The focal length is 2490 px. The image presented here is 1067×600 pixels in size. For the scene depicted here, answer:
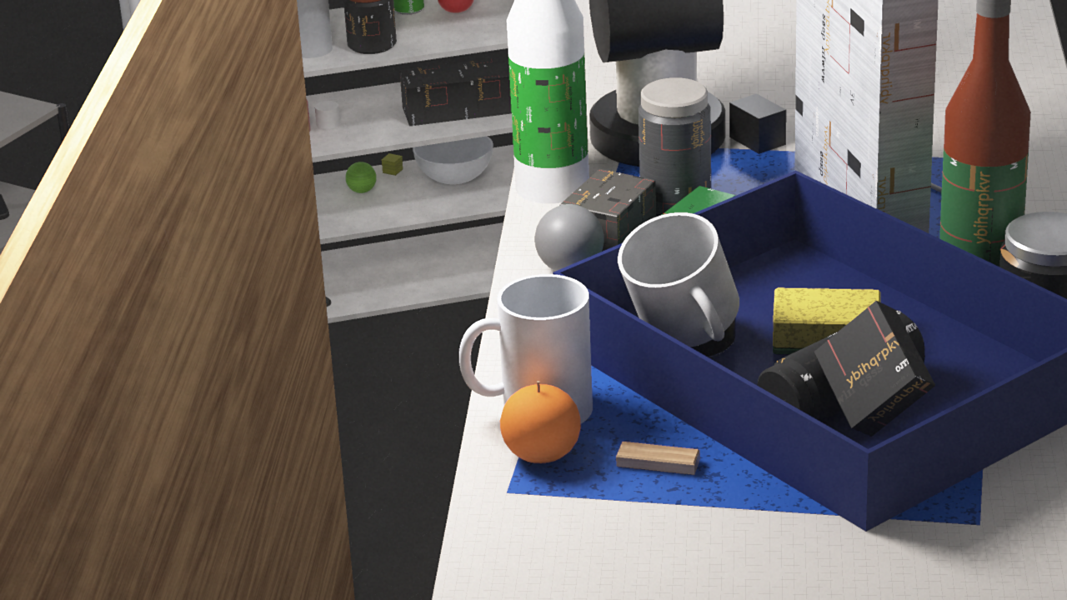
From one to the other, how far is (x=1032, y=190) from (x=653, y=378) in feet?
1.800

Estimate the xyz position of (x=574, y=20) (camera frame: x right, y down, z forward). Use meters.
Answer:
(0.041, -0.275, 2.442)

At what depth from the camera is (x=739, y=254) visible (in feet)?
7.822

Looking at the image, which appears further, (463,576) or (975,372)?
(975,372)

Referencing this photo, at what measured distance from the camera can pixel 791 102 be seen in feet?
8.874

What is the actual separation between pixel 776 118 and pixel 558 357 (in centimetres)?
58.3

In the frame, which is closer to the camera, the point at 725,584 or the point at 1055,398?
the point at 725,584

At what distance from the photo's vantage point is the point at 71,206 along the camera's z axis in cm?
205.7

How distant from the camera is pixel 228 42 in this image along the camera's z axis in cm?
266.9

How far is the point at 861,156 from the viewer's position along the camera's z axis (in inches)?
92.96

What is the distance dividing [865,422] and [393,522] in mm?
1746

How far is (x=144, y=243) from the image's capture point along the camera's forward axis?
230.4 centimetres

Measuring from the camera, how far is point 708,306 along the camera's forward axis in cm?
213.0

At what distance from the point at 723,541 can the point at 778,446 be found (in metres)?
0.105

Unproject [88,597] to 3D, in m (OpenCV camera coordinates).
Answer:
(-0.378, 0.253, 2.113)

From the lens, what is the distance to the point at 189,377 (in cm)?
248.7

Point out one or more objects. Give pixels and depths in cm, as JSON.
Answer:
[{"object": "sponge", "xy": [814, 314], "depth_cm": 222.8}, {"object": "mug", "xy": [538, 339], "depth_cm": 210.2}]

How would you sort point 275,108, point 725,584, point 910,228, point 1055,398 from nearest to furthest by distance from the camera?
point 725,584
point 1055,398
point 910,228
point 275,108
